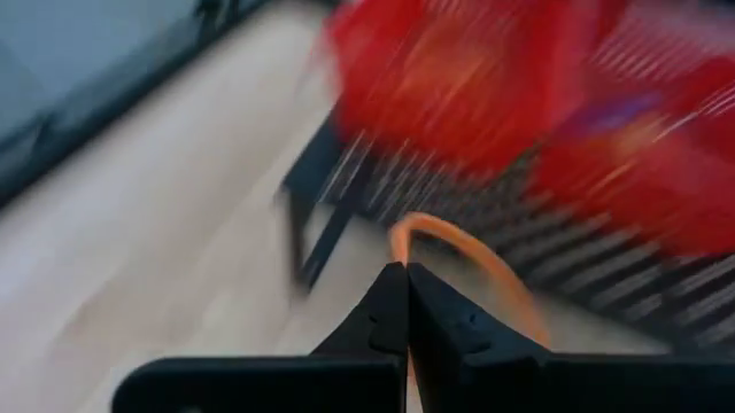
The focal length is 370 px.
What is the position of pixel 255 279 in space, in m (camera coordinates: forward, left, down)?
(0.298, 0.092, 0.056)

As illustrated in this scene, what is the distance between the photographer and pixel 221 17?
475 millimetres

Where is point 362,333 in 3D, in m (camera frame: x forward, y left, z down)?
(0.064, 0.001, 0.021)

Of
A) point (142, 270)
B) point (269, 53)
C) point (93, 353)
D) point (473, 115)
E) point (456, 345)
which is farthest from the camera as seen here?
point (269, 53)

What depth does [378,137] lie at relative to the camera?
0.660 ft

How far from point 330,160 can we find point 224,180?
0.191m

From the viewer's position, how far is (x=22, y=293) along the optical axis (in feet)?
0.886

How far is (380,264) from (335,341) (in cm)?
25.9

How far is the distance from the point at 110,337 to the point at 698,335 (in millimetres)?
348

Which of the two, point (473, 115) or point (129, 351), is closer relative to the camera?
point (473, 115)

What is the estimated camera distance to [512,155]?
174 millimetres

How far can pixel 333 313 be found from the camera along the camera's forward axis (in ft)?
0.953

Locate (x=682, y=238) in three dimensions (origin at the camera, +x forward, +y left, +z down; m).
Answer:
(0.179, -0.152, 0.014)

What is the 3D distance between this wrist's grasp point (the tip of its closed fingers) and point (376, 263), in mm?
212

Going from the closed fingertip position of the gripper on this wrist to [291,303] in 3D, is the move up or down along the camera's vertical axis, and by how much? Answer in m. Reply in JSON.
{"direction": "down", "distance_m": 0.054}

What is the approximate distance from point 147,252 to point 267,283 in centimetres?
10.1

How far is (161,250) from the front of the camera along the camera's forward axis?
302 millimetres

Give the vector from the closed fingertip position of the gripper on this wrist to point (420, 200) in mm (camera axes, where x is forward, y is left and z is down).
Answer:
(81, -16, -24)

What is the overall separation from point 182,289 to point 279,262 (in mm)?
76

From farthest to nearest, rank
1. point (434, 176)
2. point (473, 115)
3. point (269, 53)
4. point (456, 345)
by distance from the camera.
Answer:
point (269, 53) → point (434, 176) → point (473, 115) → point (456, 345)

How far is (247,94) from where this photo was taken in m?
0.418

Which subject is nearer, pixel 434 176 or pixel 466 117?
pixel 466 117

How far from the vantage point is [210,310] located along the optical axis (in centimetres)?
27.9

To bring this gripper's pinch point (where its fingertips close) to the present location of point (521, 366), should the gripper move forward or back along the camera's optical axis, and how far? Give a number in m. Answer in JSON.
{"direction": "back", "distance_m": 0.069}

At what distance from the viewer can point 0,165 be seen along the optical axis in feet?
1.014

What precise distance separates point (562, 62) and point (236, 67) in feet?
1.254

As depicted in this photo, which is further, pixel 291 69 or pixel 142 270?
pixel 291 69
